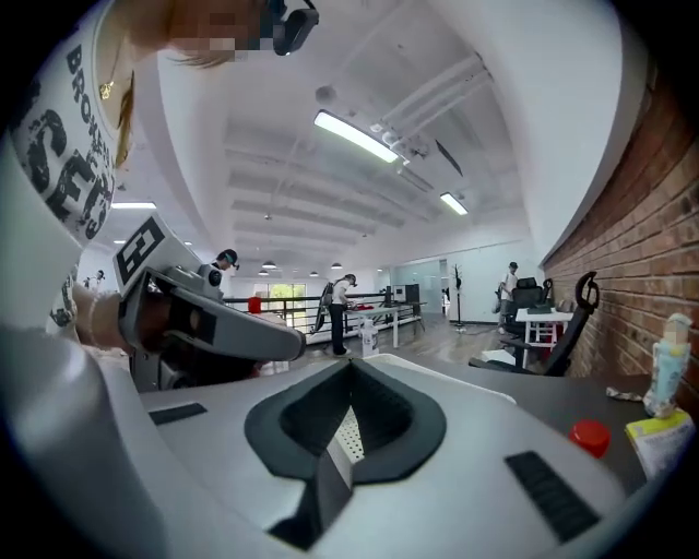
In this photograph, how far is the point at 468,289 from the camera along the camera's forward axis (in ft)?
13.599

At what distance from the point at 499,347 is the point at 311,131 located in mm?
4655

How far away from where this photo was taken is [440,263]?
16.355 ft

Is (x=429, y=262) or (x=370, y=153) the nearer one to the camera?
(x=370, y=153)

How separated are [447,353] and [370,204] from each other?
14.057 feet

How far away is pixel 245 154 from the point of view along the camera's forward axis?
2.166 m

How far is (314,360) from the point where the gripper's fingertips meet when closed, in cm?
275.8

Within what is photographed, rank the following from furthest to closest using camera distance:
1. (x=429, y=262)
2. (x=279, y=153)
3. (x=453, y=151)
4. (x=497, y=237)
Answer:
1. (x=429, y=262)
2. (x=497, y=237)
3. (x=279, y=153)
4. (x=453, y=151)

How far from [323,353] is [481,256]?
4650 mm

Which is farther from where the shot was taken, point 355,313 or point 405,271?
point 405,271

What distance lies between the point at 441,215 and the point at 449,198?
2091 mm

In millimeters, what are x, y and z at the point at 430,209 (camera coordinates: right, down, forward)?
(2452, -2132, 4590)

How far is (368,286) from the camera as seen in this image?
18.748ft

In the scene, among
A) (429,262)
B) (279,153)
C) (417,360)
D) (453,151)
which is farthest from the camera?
(429,262)

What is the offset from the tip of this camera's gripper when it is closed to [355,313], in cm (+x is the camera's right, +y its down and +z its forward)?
(7.5, 54.9, 260.8)

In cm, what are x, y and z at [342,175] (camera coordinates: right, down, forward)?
(-18.9, -214.4, 310.7)

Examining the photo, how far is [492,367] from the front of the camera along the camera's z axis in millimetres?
678

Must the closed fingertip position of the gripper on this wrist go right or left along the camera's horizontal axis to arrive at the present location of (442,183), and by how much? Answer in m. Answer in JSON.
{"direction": "right", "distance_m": 1.575}

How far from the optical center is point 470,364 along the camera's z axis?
75.0cm

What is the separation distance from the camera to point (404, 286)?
4.115 meters

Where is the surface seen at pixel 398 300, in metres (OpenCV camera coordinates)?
(1.224, 0.600, 4.210)

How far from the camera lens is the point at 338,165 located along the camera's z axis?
282.9 centimetres

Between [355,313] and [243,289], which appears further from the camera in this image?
[243,289]

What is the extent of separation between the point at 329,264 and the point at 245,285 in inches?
138.29

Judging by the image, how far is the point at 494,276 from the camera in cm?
355.7

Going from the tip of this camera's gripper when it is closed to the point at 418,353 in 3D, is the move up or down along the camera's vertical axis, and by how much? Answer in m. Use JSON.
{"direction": "down", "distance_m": 1.256}

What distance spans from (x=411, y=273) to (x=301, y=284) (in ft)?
13.132
